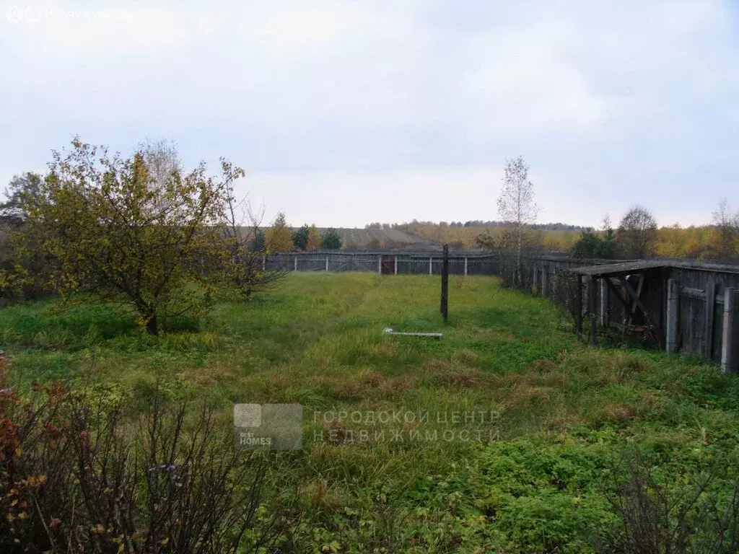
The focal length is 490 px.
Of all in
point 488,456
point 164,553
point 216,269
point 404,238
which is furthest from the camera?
point 404,238

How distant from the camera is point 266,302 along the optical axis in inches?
591

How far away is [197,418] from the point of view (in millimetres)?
4906

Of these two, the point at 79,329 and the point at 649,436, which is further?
the point at 79,329

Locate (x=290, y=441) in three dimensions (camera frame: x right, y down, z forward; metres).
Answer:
(-0.72, 1.49, 4.44)

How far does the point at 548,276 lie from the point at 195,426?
1431cm

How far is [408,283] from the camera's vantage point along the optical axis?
22203 mm

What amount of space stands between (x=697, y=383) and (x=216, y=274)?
8.32 meters

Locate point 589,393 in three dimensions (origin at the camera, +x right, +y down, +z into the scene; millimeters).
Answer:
(2755, 1461, 6137)

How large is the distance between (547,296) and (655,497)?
14.2 m

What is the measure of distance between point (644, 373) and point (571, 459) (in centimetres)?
334

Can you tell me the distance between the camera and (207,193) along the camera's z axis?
31.4 ft

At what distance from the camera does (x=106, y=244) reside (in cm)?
870

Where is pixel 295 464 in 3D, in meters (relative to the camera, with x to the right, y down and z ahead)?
(-0.62, 1.57, 4.09)

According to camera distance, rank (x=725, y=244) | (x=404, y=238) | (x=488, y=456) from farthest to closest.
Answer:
(x=404, y=238)
(x=725, y=244)
(x=488, y=456)

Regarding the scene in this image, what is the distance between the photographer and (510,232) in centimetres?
2320

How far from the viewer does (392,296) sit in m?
17.0

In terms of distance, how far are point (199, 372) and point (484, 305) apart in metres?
9.17

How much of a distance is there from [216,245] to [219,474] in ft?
27.1

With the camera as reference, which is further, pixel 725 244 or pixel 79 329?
pixel 725 244

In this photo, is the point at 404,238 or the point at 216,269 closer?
the point at 216,269

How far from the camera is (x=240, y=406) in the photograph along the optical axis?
5441mm

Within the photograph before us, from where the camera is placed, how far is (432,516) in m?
3.31
